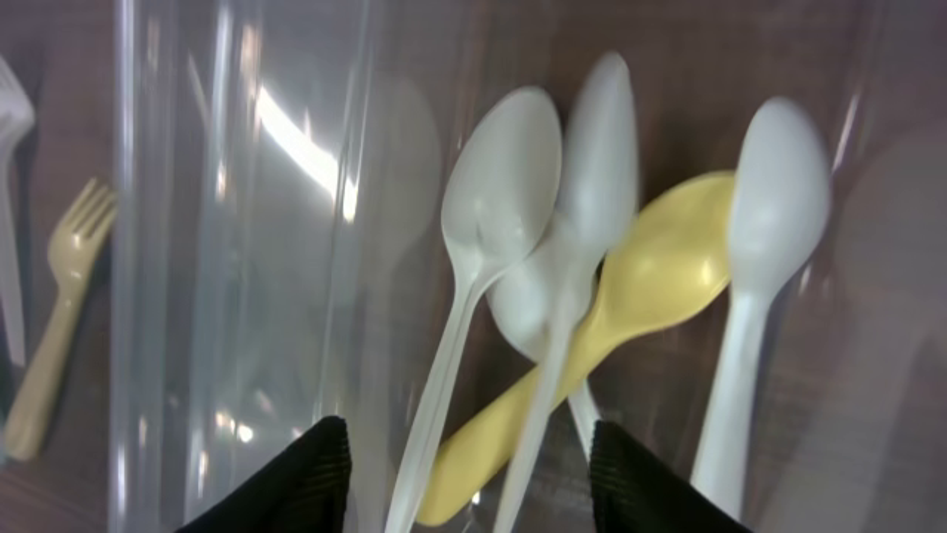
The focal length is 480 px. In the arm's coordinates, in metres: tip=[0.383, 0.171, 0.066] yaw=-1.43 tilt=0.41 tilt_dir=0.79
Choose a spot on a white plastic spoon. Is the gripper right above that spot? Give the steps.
White plastic spoon: pixel (597, 205)
Where the gripper would land: (519, 354)
Offset right in the image ≈ 0.022 m
Offset up in the image ≈ 0.047 m
Image right, in the arm's axes = (cos(yaw), sin(yaw)) = (cos(-1.43), sin(-1.43)) = (0.140, -0.990)
Image up, in the arm's axes = (-sin(yaw), cos(yaw)) = (0.990, 0.140)
Move = offset right · image right + offset up · image up = 0.022 · (0.140, -0.990) + 0.047 · (0.990, 0.140) = (0.050, -0.015) m
New position = tip + move = (0.383, 0.171) + (0.050, -0.015) = (0.433, 0.156) m
Distance to move = √(0.050² + (-0.015)²) = 0.052 m
Lined up (within 0.02 m)? 0.052 ≥ 0.02, so no
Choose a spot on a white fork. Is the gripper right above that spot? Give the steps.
White fork: pixel (24, 119)
Where the gripper would land: (519, 354)
Offset right in the image ≈ -0.237 m
Offset up in the image ≈ 0.087 m
Image right, in the arm's axes = (cos(yaw), sin(yaw)) = (cos(-1.43), sin(-1.43)) = (0.140, -0.990)
Image up, in the arm's axes = (-sin(yaw), cos(yaw)) = (0.990, 0.140)
Move = offset right · image right + offset up · image up = -0.237 · (0.140, -0.990) + 0.087 · (0.990, 0.140) = (0.053, 0.247) m
New position = tip + move = (0.383, 0.171) + (0.053, 0.247) = (0.436, 0.418) m
Distance to move = √(0.053² + 0.247²) = 0.253 m
Lined up (within 0.02 m)? 0.253 ≥ 0.02, so no
